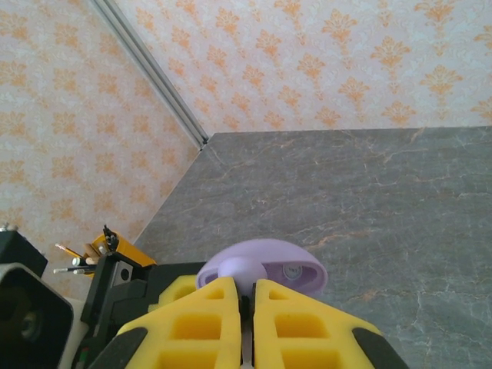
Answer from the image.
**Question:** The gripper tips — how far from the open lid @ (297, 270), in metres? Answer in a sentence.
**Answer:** The Euclidean distance from the gripper fingertips to the open lid @ (297, 270) is 0.024 m.

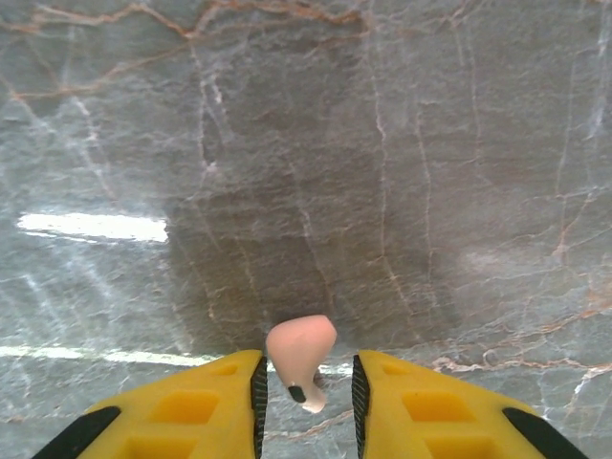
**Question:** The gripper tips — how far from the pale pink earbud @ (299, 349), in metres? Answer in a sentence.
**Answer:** The Euclidean distance from the gripper fingertips to the pale pink earbud @ (299, 349) is 0.008 m.

